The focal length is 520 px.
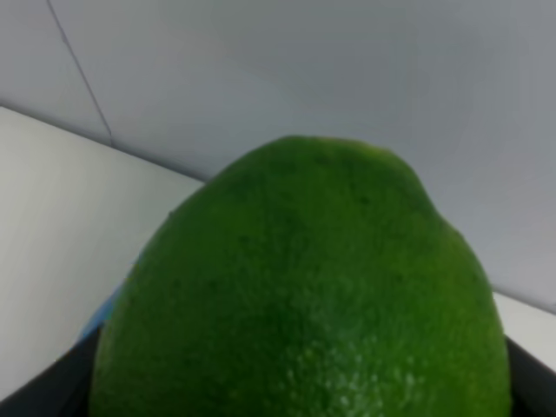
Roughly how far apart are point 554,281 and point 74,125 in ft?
1.32

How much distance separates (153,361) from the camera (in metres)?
0.07

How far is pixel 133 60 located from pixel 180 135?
80 millimetres

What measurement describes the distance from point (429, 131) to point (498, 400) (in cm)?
21.4

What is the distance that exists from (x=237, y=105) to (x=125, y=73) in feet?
0.28

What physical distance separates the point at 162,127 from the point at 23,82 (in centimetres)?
12.8

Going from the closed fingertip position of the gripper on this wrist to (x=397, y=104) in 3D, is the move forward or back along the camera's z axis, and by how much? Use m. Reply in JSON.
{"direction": "forward", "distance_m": 0.145}

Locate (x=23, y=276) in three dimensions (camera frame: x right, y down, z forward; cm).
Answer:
(-19.7, 5.1, 41.1)

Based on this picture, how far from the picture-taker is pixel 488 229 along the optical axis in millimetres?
332

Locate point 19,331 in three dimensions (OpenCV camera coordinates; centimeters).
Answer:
(-18.8, 8.8, 38.8)

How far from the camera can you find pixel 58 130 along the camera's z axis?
491 millimetres

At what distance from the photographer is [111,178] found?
460 mm

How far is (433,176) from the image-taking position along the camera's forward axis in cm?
30.8

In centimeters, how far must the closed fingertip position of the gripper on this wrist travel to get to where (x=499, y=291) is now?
31.9

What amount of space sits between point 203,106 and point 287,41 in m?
0.11

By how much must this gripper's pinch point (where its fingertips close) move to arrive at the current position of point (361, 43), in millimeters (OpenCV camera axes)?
(34, -106, 118)

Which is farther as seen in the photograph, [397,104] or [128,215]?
[128,215]

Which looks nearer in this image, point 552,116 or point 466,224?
point 552,116

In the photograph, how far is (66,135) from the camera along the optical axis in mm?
487

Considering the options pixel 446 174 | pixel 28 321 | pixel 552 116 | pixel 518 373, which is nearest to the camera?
pixel 518 373

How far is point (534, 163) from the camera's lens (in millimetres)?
263

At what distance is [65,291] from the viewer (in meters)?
0.40

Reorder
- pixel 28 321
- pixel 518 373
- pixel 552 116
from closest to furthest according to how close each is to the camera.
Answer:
pixel 518 373 < pixel 552 116 < pixel 28 321

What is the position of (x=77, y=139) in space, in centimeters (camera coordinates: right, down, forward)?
(-18.2, -6.6, 48.5)

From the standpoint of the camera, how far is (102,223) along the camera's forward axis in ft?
1.43

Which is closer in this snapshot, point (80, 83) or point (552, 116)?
point (552, 116)

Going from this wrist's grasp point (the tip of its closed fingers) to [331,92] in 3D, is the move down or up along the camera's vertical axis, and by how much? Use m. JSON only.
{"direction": "up", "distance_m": 0.094}
